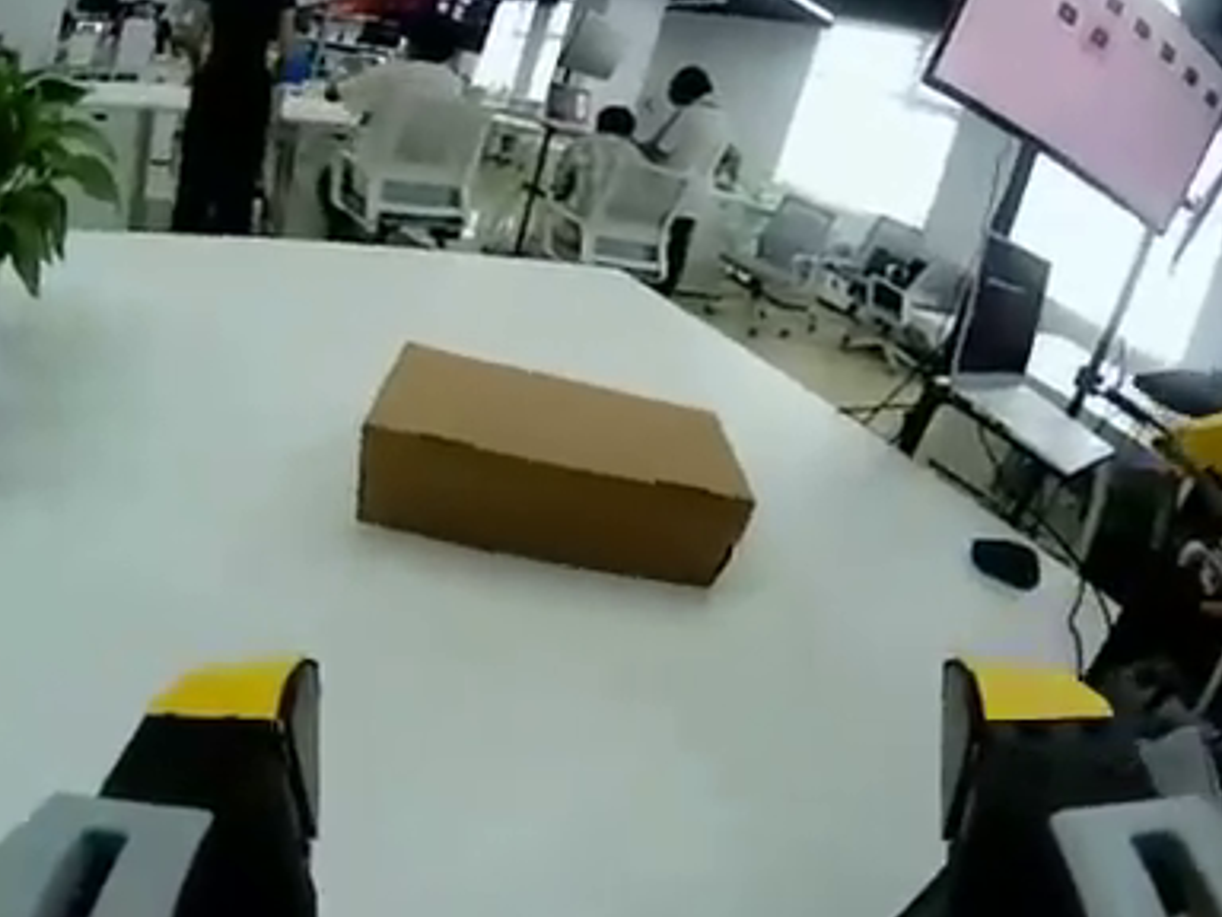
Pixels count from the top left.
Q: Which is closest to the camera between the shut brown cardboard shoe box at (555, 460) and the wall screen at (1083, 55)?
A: shut brown cardboard shoe box
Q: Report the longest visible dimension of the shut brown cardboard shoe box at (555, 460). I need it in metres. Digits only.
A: 0.294
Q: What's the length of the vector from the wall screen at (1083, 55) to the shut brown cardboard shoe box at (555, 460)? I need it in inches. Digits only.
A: 37.8
